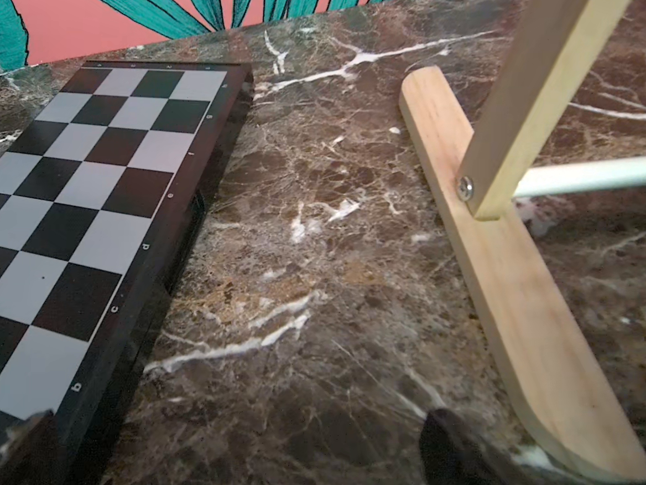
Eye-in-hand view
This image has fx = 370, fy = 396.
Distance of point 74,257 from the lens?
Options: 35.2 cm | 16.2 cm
16.2 cm

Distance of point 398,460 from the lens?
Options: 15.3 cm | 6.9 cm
15.3 cm

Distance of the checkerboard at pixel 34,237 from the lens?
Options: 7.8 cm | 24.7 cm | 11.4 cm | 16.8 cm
16.8 cm

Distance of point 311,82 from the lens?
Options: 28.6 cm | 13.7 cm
28.6 cm

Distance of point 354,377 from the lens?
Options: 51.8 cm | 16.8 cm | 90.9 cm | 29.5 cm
16.8 cm

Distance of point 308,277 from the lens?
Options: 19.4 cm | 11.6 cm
19.4 cm

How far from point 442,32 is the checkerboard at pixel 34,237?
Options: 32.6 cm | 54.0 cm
32.6 cm

